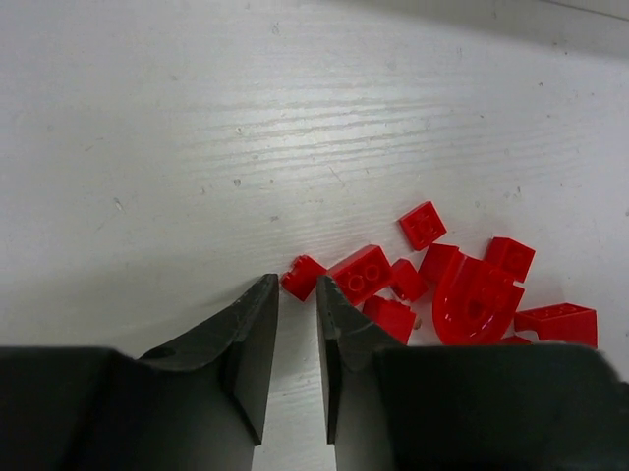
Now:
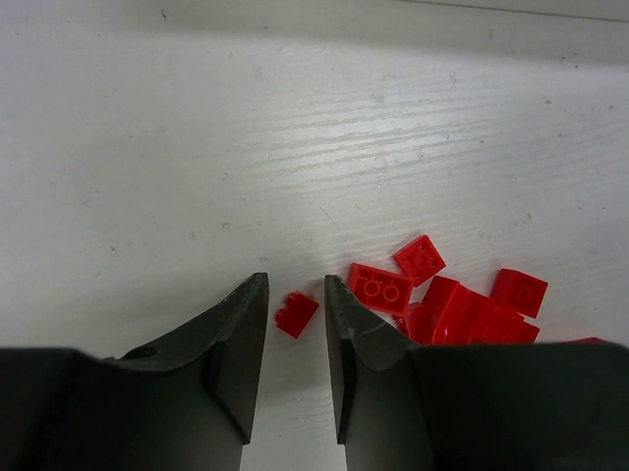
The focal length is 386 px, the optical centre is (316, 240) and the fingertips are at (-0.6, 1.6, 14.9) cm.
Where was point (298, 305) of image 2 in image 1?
[305, 269]
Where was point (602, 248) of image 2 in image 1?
[578, 222]
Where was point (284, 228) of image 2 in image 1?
[296, 188]
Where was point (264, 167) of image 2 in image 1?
[278, 125]
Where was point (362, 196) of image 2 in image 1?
[371, 161]
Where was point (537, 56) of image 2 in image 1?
[533, 39]
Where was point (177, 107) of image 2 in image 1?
[190, 56]
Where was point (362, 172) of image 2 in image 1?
[372, 137]
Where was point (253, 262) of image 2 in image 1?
[263, 221]
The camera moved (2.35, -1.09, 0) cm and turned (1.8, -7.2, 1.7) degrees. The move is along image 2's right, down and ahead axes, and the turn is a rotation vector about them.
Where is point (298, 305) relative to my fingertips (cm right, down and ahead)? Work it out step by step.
Match in image 1: (305, 269)
Lens distortion: small
Without the rotation = (305, 269) rotated by (-1.8, 7.2, -1.7) degrees = (355, 281)
Parallax in x = 355 − 298 = 57 px
Pixels from centre = 355 − 316 = 39 px
Depth = (focal length × move right − pixels from centre × move ahead) / parallax = (386 × 2.35 − 39 × 0) / 57 = (907.1 − 0) / 57 = 907.1 / 57 = 15.9 cm
Right of the camera = (x − centre x) × depth / focal length = (298 − 316) × 15.9 / 386 = -0.7 cm
Down from the camera = (y − centre y) × depth / focal length = (305 − 240) × 15.9 / 386 = 2.7 cm
From the fingertips = (right, down, depth) − fingertips = (-0.7, 2.7, 15.9) − (-0.6, 1.6, 14.9) = (-0.1, 1.1, 1.0) cm
Between the fingers? maybe
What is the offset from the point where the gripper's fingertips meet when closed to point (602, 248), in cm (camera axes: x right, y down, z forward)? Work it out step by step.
Match in image 1: (578, 222)
Lens distortion: small
Without the rotation = (578, 222) rotated by (-1.8, 7.2, -1.7) degrees = (655, 224)
Parallax in x = 655 − 602 = 53 px
Pixels from centre = 655 − 316 = 339 px
Depth = (focal length × move right − pixels from centre × move ahead) / parallax = (386 × 2.35 − 339 × 0) / 53 = (907.1 − 0) / 53 = 907.1 / 53 = 17.1 cm
Right of the camera ≈ 12.9 cm
Down from the camera ≈ 0.4 cm
From the fingertips = (right, down, depth) − fingertips = (12.9, 0.4, 17.1) − (-0.6, 1.6, 14.9) = (13.5, -1.2, 2.2) cm
Between the fingers? no
